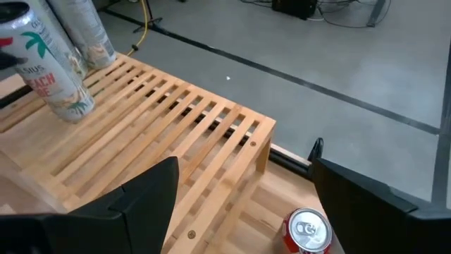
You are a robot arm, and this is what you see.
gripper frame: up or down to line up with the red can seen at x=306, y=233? down
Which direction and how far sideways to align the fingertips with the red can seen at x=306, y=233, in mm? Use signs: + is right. 88
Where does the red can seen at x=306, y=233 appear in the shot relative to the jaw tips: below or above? below
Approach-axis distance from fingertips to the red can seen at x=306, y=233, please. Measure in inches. 5.1
